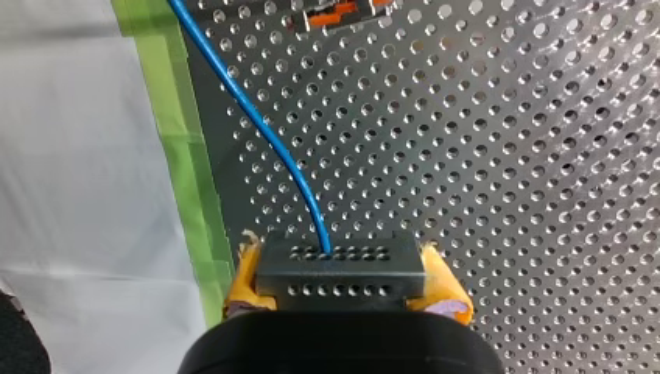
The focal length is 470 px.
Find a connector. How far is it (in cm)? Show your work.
Position in the image: (340, 264)
Opposite edges: (257, 270), (422, 272)
Apparent size = √((422 - 257)² + (272 - 270)²) = 165 px
Physical size ≈ 4.2 cm
Distance = focal length × physical size / apparent size = 470 × 4.2 / 165 = 12.0 cm
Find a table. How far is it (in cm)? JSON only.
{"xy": [506, 156], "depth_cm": 34.9}
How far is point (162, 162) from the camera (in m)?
0.414
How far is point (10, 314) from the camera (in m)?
0.577
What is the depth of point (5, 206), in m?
0.498
